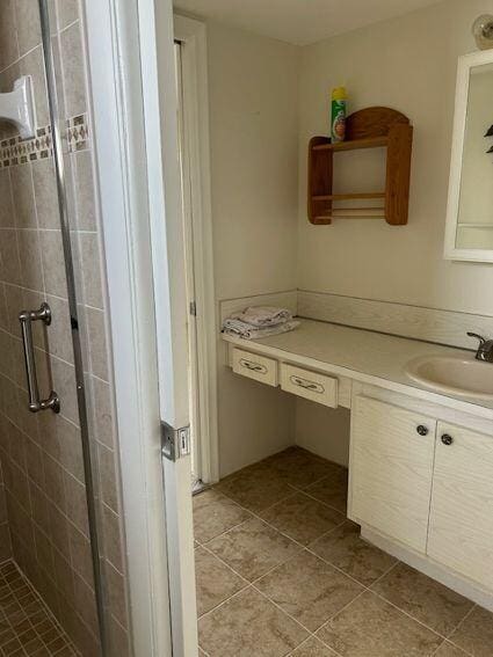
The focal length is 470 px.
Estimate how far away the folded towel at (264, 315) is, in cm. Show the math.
Endpoints: (227, 319), (292, 316)
Physical size ≈ 32.6 cm
Size in pixels = √((292 - 227)² + (319 - 316)²) = 65 px
Depth = focal length · physical size / size in pixels = 470 · 32.6 / 65 = 235.7 cm
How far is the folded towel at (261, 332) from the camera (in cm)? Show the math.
Endpoints: (223, 326), (298, 326)
Physical size ≈ 37.0 cm
Size in pixels = 298 - 223 = 75 px
Depth = focal length · physical size / size in pixels = 470 · 37.0 / 75 = 231.9 cm
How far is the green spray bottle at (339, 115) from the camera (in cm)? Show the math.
Endpoints: (338, 87), (338, 142)
Physical size ≈ 25.7 cm
Size in pixels = 142 - 87 = 55 px
Depth = focal length · physical size / size in pixels = 470 · 25.7 / 55 = 219.6 cm
